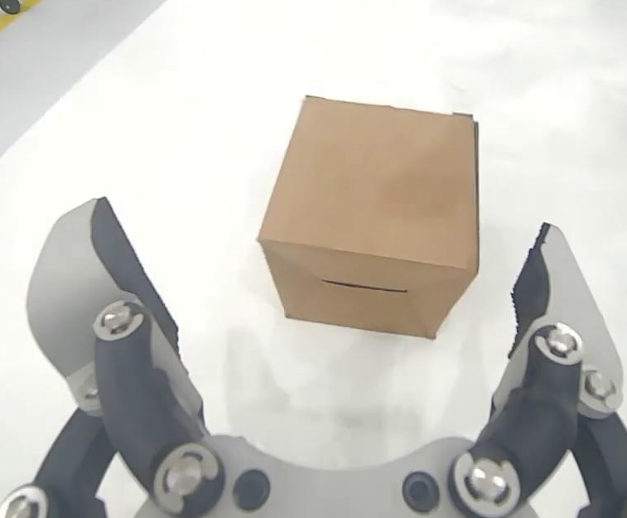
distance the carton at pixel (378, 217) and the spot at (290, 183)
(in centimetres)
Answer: 3.8
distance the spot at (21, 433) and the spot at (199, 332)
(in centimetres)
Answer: 9.0
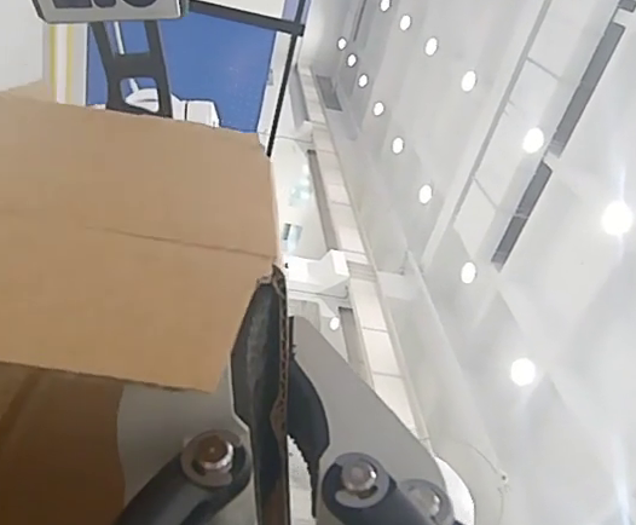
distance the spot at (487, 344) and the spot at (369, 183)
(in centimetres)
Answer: 269.2
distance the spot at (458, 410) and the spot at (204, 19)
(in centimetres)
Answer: 458.1
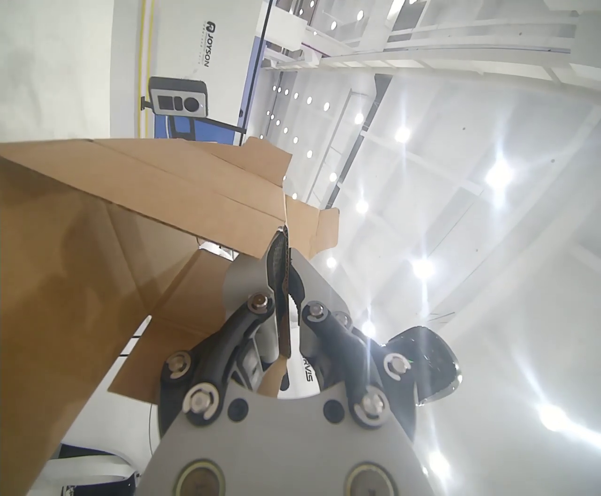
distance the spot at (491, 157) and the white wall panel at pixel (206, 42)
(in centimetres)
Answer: 440.6
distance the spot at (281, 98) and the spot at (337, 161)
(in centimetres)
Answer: 356.7
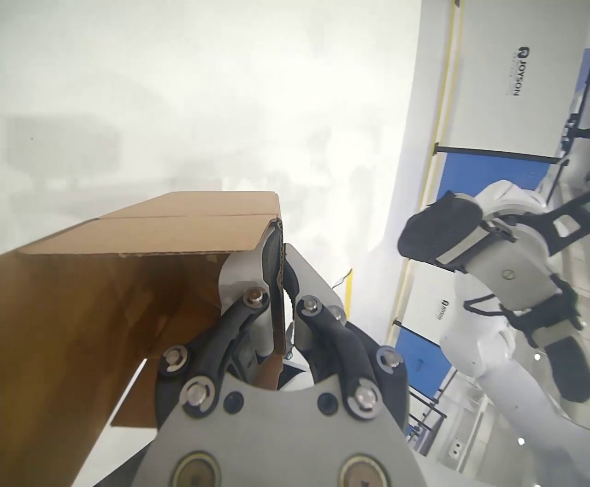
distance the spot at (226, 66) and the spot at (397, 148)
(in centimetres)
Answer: 45.8
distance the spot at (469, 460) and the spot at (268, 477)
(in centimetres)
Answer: 535.3
